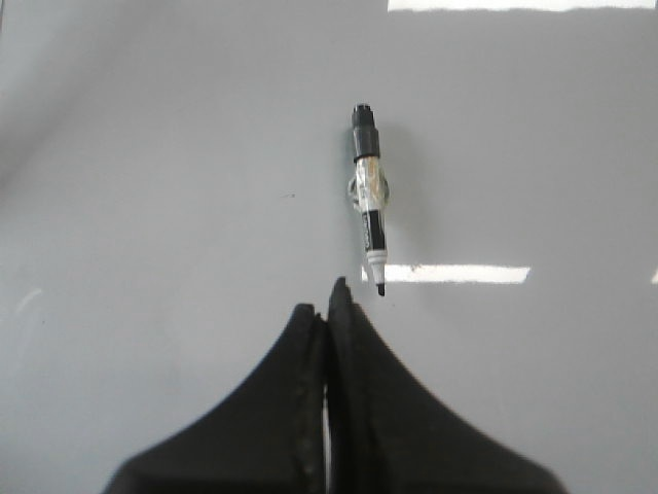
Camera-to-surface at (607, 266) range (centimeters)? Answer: 37.1 cm
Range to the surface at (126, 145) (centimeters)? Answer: 38.5 cm
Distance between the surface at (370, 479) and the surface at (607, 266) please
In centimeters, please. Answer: 36.3 cm
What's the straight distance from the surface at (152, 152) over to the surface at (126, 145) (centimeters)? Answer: 2.0 cm
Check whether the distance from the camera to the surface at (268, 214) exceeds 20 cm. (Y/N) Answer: Y
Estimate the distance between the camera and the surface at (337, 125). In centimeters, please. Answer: 38.8 cm
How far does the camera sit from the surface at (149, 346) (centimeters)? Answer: 35.9 cm
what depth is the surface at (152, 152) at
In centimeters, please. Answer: 38.4 cm
